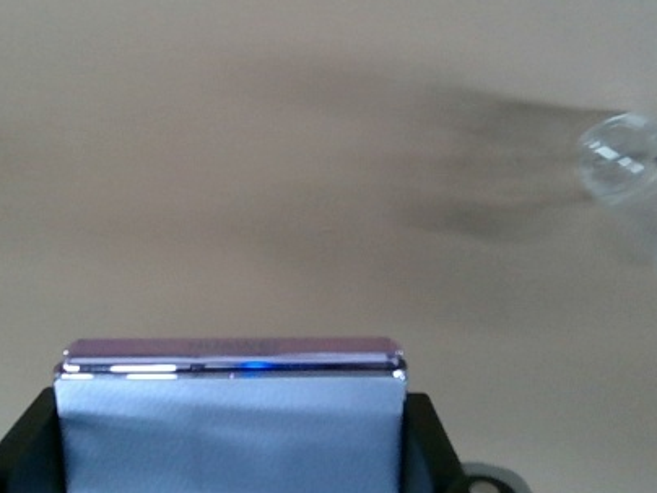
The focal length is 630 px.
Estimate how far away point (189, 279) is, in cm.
45.7
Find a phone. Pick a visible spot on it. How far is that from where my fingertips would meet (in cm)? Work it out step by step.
Where the fingertips would meet: at (242, 414), depth ≈ 16.4 cm
Phone: at (220, 454), depth ≈ 13.8 cm
Forward = object depth - fingertip depth = 13.8 - 16.4 = -2.6 cm
Right of the fingertips ≈ -0.3 cm
Down from the fingertips ≈ 0.0 cm
Total distance = √(forward² + right² + down²) = √((-2.6)² + (-0.3)² + 0.0²) = 2.6 cm
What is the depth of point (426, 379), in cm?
49.7
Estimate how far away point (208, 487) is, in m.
0.139
